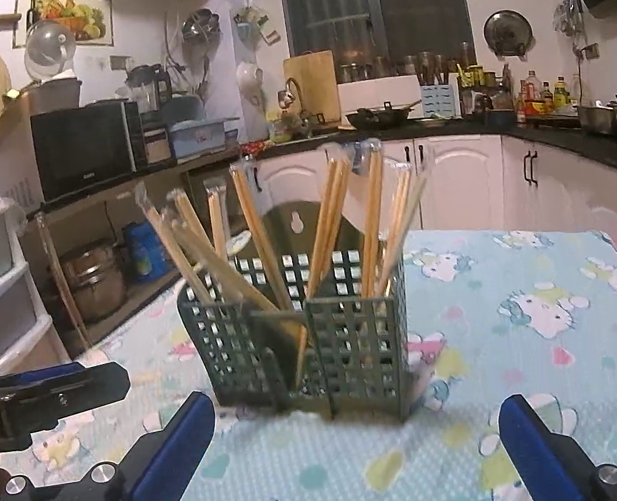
<question>Tell me the distance between the holder seen at (301, 342) and the spot at (488, 107).</question>
<answer>1.944 meters.</answer>
<question>From the camera, how far is the holder seen at (301, 342)?</question>
<answer>0.270 meters.</answer>
<question>Compared with the spot at (477, 153), is the spot at (431, 54) closer to the camera? (Y/N)</question>
<answer>N.</answer>
